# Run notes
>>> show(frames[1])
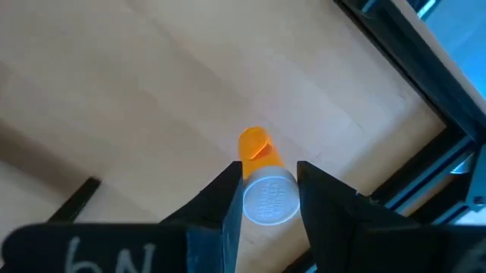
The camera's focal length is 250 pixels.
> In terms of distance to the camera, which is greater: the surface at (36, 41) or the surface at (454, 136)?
The surface at (454, 136)
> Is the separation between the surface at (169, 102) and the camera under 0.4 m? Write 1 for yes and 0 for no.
1
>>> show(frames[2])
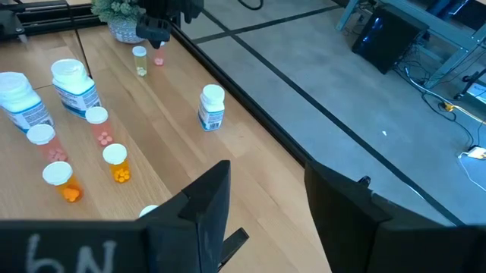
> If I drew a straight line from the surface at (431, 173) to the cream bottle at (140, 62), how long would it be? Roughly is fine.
2.13 m
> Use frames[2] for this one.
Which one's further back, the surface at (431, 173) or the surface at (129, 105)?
The surface at (431, 173)
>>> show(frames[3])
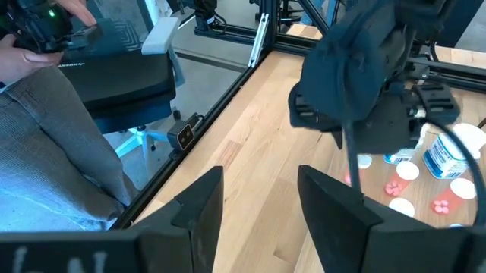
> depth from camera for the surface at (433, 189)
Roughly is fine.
0.37 m
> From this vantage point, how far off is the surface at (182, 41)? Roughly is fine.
2.59 m
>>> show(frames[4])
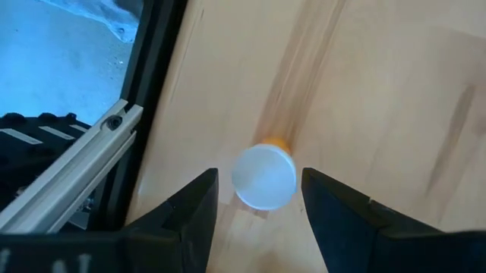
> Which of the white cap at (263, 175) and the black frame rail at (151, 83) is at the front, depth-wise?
The white cap
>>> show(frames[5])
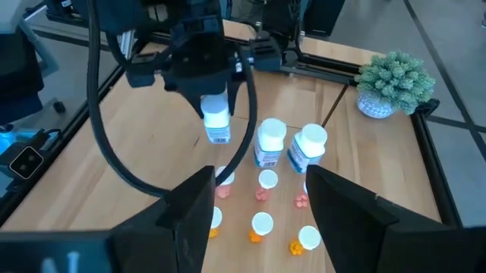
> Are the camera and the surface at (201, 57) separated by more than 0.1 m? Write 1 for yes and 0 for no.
1
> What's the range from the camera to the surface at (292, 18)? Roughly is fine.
0.56 m
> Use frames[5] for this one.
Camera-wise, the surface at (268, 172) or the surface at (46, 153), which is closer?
The surface at (268, 172)
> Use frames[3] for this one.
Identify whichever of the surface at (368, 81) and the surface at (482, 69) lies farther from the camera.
The surface at (482, 69)
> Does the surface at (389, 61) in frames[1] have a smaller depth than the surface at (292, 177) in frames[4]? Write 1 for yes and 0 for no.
0
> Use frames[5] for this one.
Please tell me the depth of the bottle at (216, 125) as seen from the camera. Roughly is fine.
0.35 m
